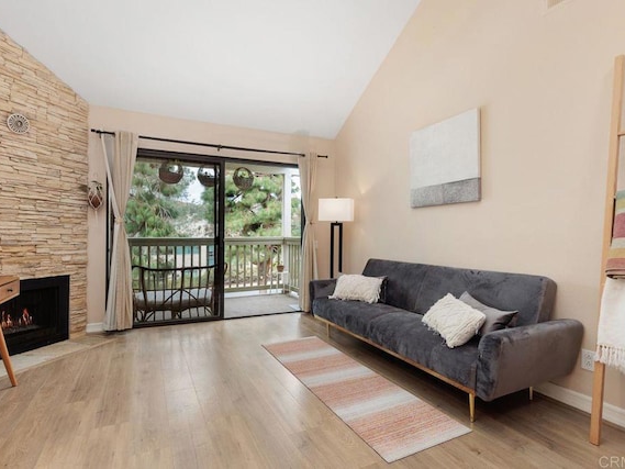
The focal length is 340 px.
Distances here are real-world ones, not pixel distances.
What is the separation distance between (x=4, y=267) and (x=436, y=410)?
140 inches

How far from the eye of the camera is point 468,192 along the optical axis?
2892 mm

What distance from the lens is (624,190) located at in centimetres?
179

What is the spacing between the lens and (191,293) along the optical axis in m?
4.11

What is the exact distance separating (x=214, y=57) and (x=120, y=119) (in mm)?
1282

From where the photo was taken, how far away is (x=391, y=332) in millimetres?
2571

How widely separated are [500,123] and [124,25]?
3239 mm

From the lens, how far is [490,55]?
270 cm

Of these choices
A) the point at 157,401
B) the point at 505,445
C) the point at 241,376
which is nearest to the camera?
the point at 505,445

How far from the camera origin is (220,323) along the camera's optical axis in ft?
13.2

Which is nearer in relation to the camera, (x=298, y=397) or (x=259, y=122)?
(x=298, y=397)

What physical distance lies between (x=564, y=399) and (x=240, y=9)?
12.7 feet

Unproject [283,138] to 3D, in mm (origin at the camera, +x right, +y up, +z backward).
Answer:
(-394, 1300, -4587)

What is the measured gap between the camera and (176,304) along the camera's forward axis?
13.1ft

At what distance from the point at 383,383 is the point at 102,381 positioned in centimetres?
204

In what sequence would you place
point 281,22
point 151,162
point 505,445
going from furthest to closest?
1. point 151,162
2. point 281,22
3. point 505,445

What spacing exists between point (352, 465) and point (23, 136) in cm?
363

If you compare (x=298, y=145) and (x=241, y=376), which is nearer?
(x=241, y=376)

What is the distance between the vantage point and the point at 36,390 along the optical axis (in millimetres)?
2264

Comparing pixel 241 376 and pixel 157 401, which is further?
pixel 241 376

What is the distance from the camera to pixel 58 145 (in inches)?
127

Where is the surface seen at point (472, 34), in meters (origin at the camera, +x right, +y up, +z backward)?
(1.32, 1.65, -2.84)

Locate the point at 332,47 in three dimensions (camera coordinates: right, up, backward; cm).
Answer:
(20, 196, -355)
